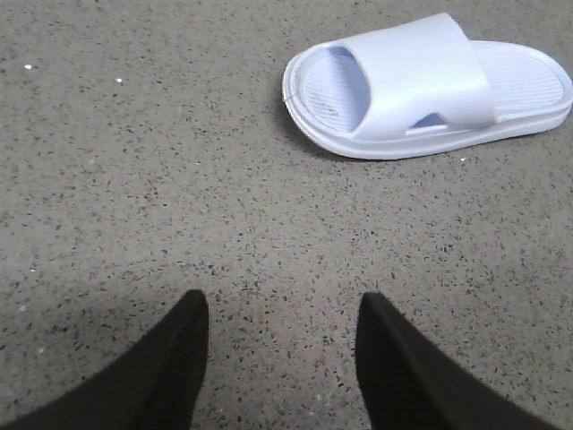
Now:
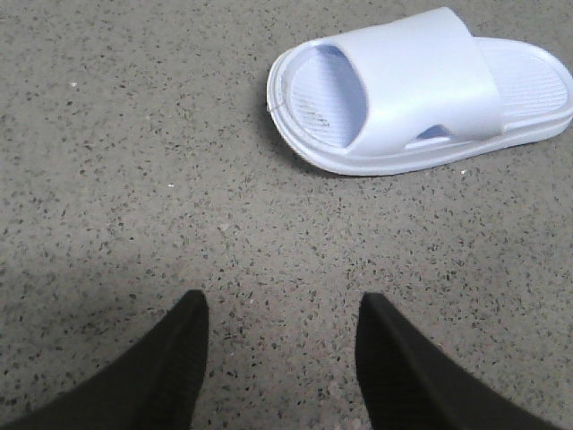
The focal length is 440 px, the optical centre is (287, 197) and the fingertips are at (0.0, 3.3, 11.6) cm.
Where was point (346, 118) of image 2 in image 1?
[353, 109]
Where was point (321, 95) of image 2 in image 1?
[331, 89]
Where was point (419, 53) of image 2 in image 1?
[418, 51]
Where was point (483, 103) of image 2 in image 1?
[476, 94]
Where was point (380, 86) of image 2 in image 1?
[382, 79]
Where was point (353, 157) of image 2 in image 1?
[358, 140]
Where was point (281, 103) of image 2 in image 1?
[294, 94]
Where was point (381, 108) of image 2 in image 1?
[383, 98]
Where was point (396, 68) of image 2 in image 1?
[397, 64]
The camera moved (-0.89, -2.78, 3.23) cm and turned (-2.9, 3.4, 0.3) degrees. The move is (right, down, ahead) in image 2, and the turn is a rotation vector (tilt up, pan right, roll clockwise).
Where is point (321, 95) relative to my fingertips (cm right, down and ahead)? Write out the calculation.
Same point in image 1: (331, 89)
Lens distortion: small
With the camera's turn undone = (331, 89) rotated by (2.9, -3.4, -0.3) degrees = (305, 65)
Shift in y = 65 − 95 = -30 px
Pixels from centre = 65 − 197 = -132 px
Depth = (focal length × move down − pixels from centre × move ahead) / shift = (440 × (-2.78) − (-132) × 3.23) / (-30) = (-1223.2 − (-426.36)) / (-30) = -796.84 / (-30) = 26.6 cm
Right of the camera = (x − centre x) × depth / focal length = (321 − 287) × 26.6 / 440 = 2.1 cm
Down from the camera = (y − centre y) × depth / focal length = (95 − 197) × 26.6 / 440 = -6.2 cm
From the fingertips = (right, down, depth) − fingertips = (2.1, -6.2, 26.6) − (0.0, 3.3, 11.6) = (2.1, -9.5, 15.0) cm
Between the fingers? no
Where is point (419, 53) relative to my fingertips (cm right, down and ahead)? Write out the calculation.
Same point in image 1: (418, 51)
Lens distortion: small
With the camera's turn undone = (418, 51) rotated by (2.9, -3.4, -0.3) degrees = (391, 28)
Shift in x = 391 − 419 = -28 px
Pixels from centre = 391 − 287 = 104 px
Depth = (focal length × move right − pixels from centre × move ahead) / shift = (440 × (-0.89) − 104 × 3.23) / (-28) = (-391.6 − 335.92) / (-28) = -727.52 / (-28) = 26.0 cm
Right of the camera = (x − centre x) × depth / focal length = (419 − 287) × 26.0 / 440 = 7.8 cm
Down from the camera = (y − centre y) × depth / focal length = (53 − 197) × 26.0 / 440 = -8.5 cm
From the fingertips = (right, down, depth) − fingertips = (7.8, -8.5, 26.0) − (0.0, 3.3, 11.6) = (7.8, -11.8, 14.4) cm
Between the fingers? no
